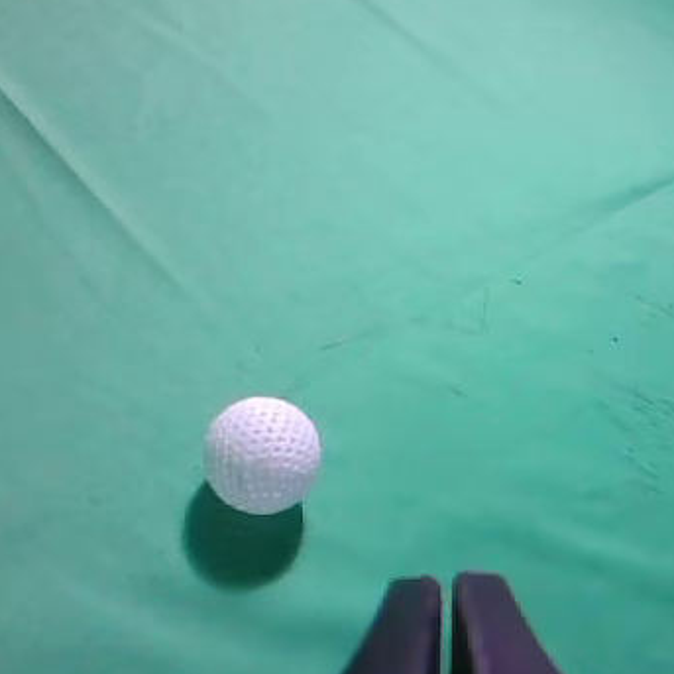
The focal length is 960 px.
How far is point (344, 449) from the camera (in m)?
0.366
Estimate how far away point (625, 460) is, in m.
0.399
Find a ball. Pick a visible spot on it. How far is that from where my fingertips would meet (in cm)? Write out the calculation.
Where the fingertips would meet: pixel (454, 650), depth ≈ 12.0 cm
Ball: pixel (264, 449), depth ≈ 31.2 cm
Ahead = object depth − fingertip depth = 31.2 − 12.0 = 19.2 cm
Right of the fingertips ≈ -5.8 cm
Down from the fingertips ≈ -1.5 cm
Total distance = √(ahead² + right² + down²) = √(19.2² + (-5.8)² + (-1.5)²) = 20.1 cm
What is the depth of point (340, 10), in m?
0.551
